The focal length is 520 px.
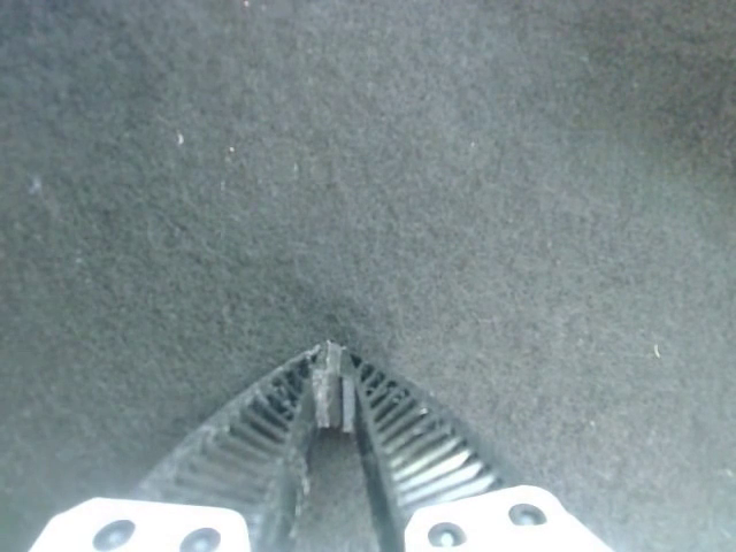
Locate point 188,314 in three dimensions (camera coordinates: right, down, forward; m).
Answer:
(-0.045, 0.012, 0.135)

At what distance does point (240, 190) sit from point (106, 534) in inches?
3.36

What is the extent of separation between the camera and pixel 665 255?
0.14 m

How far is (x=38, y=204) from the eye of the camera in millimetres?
131

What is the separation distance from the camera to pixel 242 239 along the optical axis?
13.6 cm

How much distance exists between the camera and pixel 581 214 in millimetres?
144

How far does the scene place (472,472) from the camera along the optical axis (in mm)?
84

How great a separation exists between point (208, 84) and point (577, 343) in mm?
120

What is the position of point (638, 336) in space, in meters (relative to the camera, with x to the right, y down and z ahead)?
(0.076, 0.019, 0.145)

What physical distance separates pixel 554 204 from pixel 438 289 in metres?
0.04

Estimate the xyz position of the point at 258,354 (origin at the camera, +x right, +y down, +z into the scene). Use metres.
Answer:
(-0.027, 0.023, 0.137)

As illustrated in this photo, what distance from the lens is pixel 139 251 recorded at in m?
0.13

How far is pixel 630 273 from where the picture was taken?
14.5 cm

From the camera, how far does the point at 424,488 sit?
0.08 m

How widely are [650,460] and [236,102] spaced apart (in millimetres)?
148

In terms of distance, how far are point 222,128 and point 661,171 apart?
119 millimetres

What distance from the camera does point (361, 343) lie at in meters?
0.14
